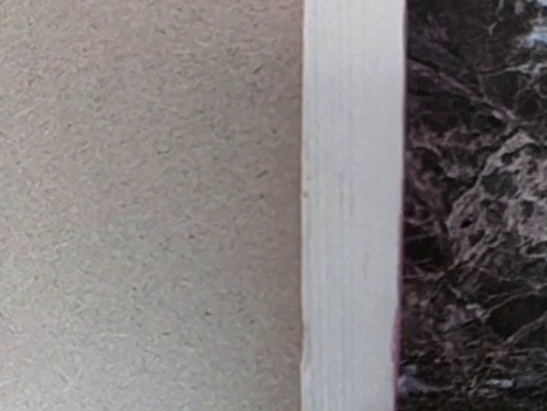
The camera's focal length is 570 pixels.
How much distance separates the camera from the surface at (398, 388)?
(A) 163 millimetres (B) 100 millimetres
B
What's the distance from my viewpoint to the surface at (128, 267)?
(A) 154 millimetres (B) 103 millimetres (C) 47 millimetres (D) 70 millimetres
B
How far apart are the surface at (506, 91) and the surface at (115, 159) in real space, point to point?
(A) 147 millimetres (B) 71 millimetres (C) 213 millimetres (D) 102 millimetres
B
